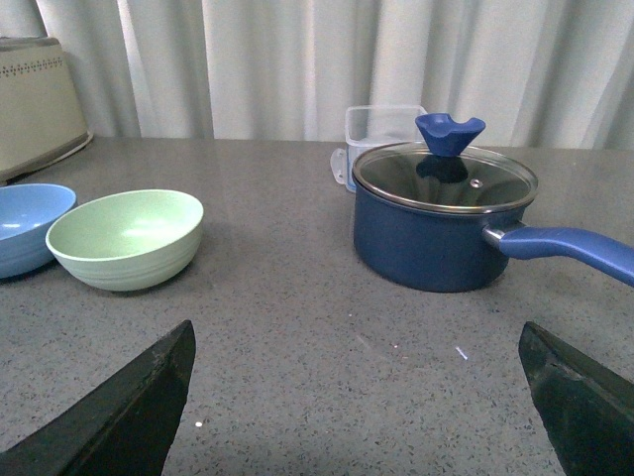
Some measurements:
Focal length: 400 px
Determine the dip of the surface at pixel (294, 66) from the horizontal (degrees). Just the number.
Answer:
88
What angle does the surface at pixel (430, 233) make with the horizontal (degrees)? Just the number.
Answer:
84
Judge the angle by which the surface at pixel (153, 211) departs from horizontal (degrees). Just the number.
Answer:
73
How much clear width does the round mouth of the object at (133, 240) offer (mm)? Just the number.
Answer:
128
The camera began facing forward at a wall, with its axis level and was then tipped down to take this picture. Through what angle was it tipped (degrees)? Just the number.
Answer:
30
